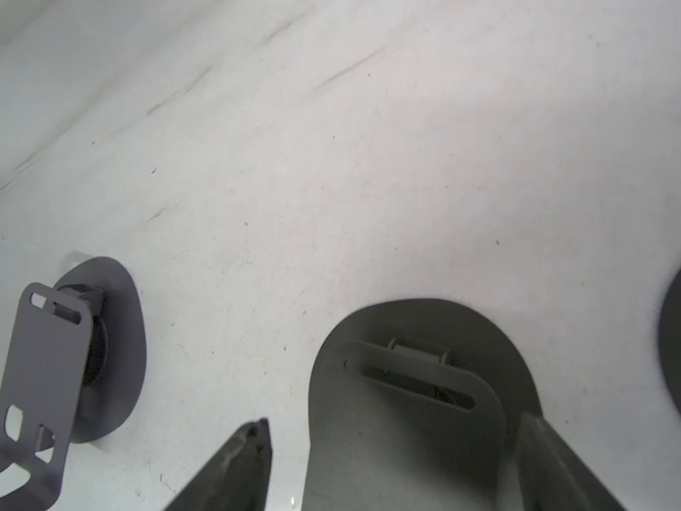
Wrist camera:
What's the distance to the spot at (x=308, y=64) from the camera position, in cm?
around 16.2 cm
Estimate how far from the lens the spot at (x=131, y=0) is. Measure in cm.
around 22.4 cm
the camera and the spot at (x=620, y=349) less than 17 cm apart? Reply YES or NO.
YES
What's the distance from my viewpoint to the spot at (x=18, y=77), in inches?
around 10.8 in
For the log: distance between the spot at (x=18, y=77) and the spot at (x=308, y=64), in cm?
around 23.1 cm
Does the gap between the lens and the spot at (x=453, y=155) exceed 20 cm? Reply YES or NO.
NO
